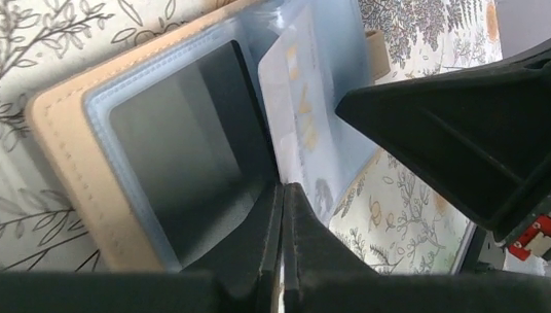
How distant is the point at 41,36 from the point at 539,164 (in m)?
0.168

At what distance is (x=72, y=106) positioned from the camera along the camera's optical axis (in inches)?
4.25

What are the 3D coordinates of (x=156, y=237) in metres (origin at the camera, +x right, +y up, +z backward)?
(-0.033, -0.022, -0.126)

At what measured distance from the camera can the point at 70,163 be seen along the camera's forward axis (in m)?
0.107

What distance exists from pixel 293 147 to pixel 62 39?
0.083 metres

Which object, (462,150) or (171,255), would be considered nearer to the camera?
(171,255)

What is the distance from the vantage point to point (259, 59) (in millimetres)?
152

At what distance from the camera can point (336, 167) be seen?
200 mm

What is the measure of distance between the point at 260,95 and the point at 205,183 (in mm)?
39

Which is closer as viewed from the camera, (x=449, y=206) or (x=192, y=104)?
(x=192, y=104)

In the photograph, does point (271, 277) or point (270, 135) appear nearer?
point (271, 277)

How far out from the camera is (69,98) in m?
0.107

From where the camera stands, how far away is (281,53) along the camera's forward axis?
5.87 inches

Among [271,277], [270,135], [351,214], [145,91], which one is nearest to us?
[271,277]

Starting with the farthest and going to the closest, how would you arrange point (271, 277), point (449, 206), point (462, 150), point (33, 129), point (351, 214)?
1. point (449, 206)
2. point (351, 214)
3. point (462, 150)
4. point (33, 129)
5. point (271, 277)

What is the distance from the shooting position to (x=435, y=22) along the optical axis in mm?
314

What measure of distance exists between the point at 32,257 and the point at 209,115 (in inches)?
2.39

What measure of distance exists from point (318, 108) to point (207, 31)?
0.060m

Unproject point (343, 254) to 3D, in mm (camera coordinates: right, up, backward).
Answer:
(13, -19, -86)

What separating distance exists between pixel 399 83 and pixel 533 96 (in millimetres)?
51

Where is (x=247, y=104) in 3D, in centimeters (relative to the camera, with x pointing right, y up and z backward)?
(-1.0, 1.8, -15.2)

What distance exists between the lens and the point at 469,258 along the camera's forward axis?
1.198ft

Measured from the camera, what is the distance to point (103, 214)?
115 mm
